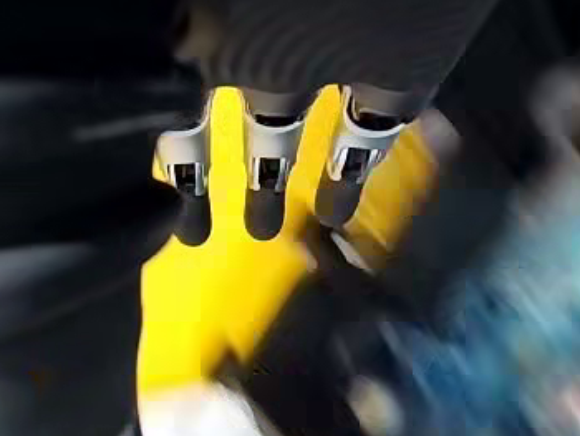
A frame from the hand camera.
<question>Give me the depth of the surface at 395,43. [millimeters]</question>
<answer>It's 84 millimeters away.</answer>
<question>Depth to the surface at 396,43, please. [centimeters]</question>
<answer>8.4 centimeters from the camera.</answer>
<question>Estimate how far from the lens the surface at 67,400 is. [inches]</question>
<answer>I'd estimate 2.2 inches.</answer>
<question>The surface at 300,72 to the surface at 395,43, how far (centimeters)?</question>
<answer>approx 1.5 centimeters</answer>
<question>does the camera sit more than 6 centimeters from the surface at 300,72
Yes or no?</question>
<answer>yes</answer>
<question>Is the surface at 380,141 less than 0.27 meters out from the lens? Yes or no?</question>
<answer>yes</answer>
